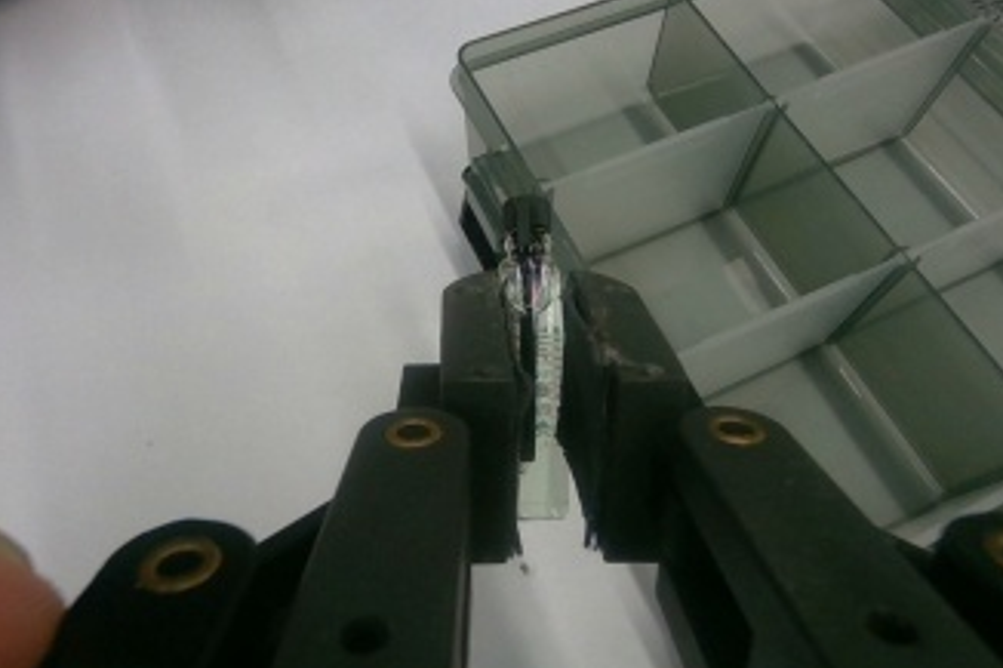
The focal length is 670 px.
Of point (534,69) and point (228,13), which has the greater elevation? Point (534,69) is higher.
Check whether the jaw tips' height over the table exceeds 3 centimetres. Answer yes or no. yes
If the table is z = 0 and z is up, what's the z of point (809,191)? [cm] It's 3.1 centimetres up.
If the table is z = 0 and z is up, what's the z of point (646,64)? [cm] It's 1.6 centimetres up.
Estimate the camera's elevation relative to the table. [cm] The camera is at 16.2 centimetres.
